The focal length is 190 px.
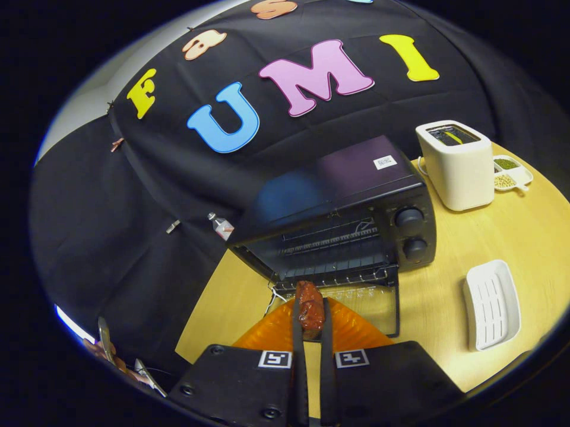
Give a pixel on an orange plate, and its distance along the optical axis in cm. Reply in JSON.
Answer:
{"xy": [348, 332], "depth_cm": 8.2}

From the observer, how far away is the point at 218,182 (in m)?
0.883

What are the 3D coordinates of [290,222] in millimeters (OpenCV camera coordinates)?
(7, 13, 261)

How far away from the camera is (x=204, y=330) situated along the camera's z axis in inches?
17.09

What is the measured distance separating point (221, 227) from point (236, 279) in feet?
0.707

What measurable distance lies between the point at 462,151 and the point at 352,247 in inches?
11.89

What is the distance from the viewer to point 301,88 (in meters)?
0.565

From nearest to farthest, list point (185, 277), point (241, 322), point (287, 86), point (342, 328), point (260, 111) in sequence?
point (342, 328) < point (241, 322) < point (287, 86) < point (260, 111) < point (185, 277)

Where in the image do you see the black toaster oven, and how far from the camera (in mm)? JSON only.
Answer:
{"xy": [339, 207], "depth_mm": 221}

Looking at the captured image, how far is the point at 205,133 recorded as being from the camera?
75.4 cm

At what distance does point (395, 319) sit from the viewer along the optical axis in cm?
21.5

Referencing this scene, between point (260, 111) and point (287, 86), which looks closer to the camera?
point (287, 86)

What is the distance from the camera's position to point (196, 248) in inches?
41.53

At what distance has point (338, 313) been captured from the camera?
106 millimetres

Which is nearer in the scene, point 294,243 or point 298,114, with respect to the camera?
point 294,243

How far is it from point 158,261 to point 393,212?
113.1 centimetres

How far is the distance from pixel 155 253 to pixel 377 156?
44.60 inches

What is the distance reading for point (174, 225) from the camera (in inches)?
38.68

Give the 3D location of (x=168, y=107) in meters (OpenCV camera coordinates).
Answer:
(-0.591, -0.592, 0.671)
